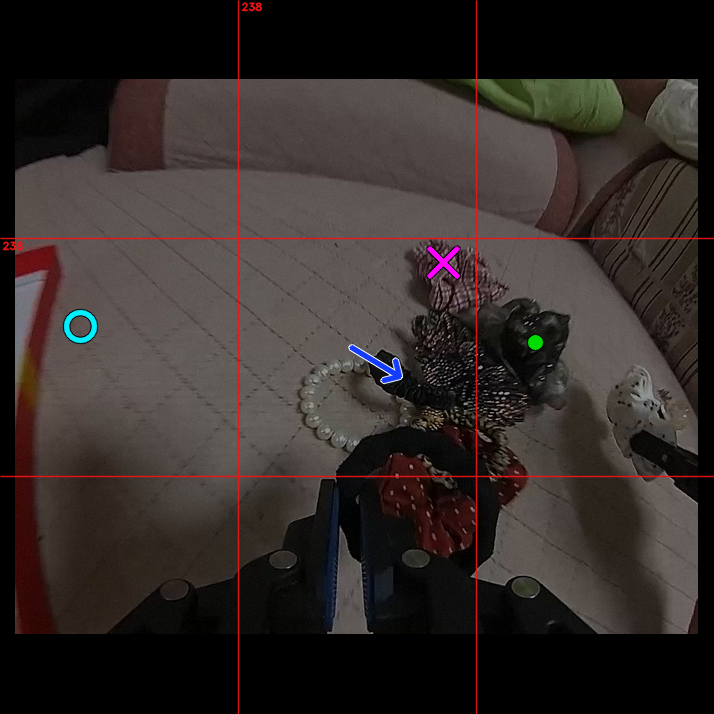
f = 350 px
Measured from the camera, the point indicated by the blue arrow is 209mm away.
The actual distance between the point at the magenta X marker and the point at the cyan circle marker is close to 281mm.
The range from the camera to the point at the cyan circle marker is 183mm.
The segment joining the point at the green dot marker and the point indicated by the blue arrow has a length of 103mm.
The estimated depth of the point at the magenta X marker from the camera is 286mm.
